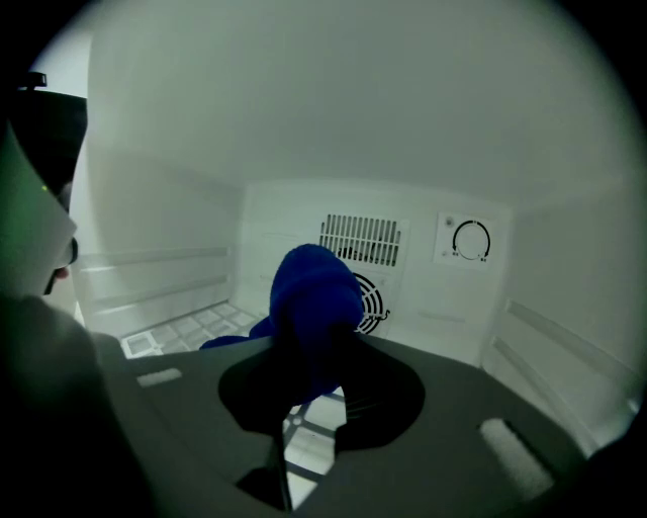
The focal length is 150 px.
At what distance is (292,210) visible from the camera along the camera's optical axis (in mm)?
182

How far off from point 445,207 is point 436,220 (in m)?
0.016

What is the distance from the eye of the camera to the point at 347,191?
0.159 meters

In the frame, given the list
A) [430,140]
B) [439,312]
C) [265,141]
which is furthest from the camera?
[439,312]

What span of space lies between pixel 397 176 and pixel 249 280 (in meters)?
0.230

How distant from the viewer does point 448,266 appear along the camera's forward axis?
0.131 meters

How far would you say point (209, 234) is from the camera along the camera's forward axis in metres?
0.168

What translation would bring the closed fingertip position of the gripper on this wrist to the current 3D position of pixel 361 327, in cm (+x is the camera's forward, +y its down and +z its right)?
(5.0, 2.5, 4.5)

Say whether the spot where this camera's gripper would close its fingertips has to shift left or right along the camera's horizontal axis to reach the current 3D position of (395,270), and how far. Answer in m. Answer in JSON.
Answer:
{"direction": "right", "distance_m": 0.079}

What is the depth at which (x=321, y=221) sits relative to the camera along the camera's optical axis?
0.563ft

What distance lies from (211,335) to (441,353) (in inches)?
10.50

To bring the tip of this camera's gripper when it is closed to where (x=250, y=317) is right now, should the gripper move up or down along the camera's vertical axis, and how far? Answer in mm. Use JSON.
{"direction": "down", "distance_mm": 33}

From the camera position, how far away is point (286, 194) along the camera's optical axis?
183mm

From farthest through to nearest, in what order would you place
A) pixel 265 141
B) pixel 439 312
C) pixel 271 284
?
pixel 271 284 → pixel 439 312 → pixel 265 141

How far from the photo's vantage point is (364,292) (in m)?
0.154

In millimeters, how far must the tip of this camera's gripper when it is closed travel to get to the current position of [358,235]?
101

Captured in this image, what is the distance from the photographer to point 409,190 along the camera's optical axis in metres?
0.138

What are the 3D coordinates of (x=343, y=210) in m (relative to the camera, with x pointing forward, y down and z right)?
(0.163, -0.049, 0.018)

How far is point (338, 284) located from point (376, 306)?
9.1 cm

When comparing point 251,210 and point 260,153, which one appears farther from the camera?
point 251,210

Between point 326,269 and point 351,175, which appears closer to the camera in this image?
point 326,269

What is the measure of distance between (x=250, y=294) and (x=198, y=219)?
0.127 metres

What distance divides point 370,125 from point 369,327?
0.586ft

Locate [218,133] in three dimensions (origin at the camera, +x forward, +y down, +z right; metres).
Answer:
(0.080, -0.091, -0.079)

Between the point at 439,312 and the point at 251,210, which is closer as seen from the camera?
the point at 439,312

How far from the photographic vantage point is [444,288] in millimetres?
134

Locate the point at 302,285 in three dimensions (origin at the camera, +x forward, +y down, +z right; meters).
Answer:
(0.079, 0.016, -0.012)
